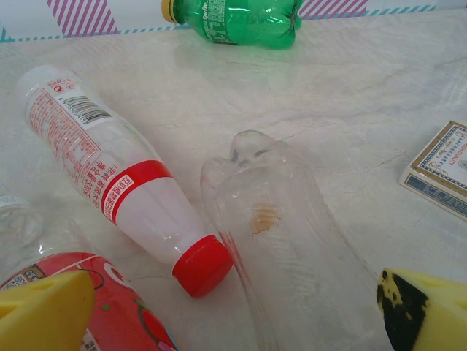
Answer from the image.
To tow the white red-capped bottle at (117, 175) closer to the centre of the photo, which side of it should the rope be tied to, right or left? Right
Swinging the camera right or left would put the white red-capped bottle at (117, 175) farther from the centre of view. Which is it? Right
